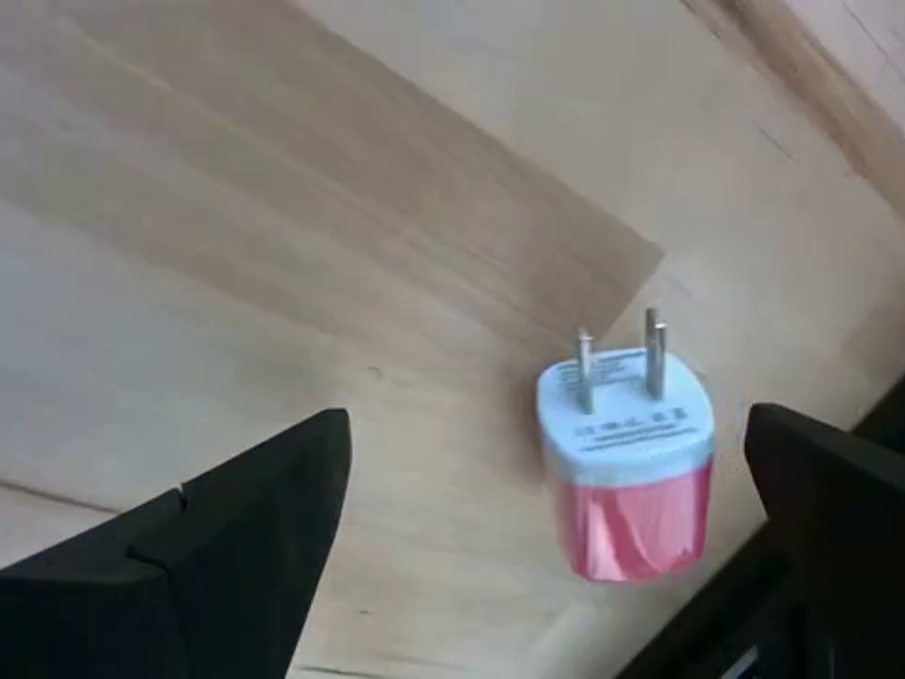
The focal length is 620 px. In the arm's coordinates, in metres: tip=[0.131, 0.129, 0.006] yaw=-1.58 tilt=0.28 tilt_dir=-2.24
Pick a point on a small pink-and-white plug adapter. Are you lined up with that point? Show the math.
Small pink-and-white plug adapter: at (621, 398)
Going straight down, the gripper lands at: (567, 441)
Offset right in the image ≈ 0.012 m
Offset up in the image ≈ 0.003 m
Image right, in the arm's axes = (cos(yaw), sin(yaw)) = (cos(-1.58), sin(-1.58)) = (-0.009, -1.000)
Image up, in the arm's axes = (-sin(yaw), cos(yaw)) = (1.000, -0.009)
Move = offset right * image right + offset up * image up = 0.012 * (-0.009, -1.000) + 0.003 * (1.000, -0.009) = (0.003, -0.012) m
Goal = tip + move = (0.131, 0.129) + (0.003, -0.012) = (0.134, 0.117) m
Length of the move = sqrt(0.003^2 + (-0.012)^2) = 0.012 m
Lined up (within 0.02 m)? 0.012 < 0.02, so yes
